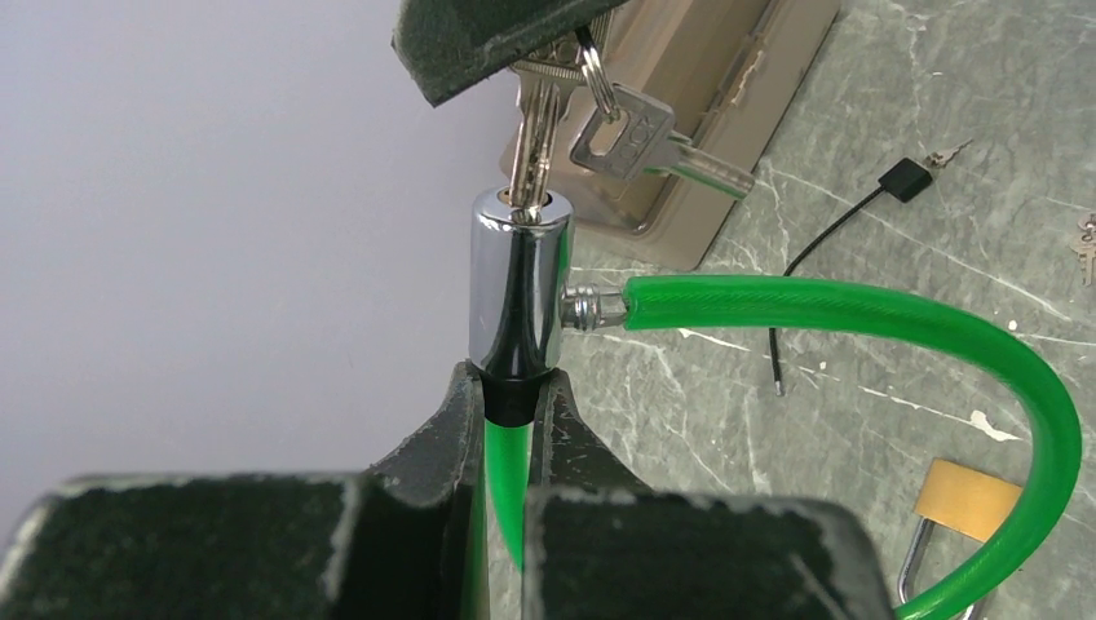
The breadth of the chrome cylinder @ (518, 244) is about 1.9 centimeters.
The chrome cylinder @ (518, 244) appears at a camera distance of 10.9 centimeters.
distance from the key @ (652, 149) to the chrome cylinder @ (518, 244) is roughly 3.3 centimeters
